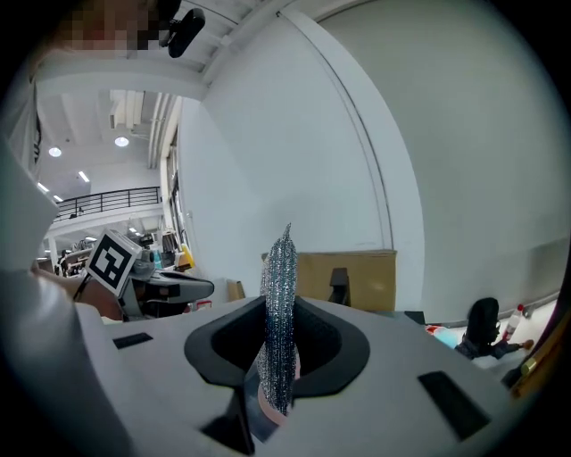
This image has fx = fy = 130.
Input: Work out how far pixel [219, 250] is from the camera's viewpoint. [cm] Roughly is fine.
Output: 106
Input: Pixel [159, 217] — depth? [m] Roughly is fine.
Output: 3.80
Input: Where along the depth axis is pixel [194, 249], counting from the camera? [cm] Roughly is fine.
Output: 158
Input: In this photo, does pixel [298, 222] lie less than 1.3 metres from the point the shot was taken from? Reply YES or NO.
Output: YES
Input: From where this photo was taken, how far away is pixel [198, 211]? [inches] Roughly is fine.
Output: 49
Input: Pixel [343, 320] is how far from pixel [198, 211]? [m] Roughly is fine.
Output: 1.52
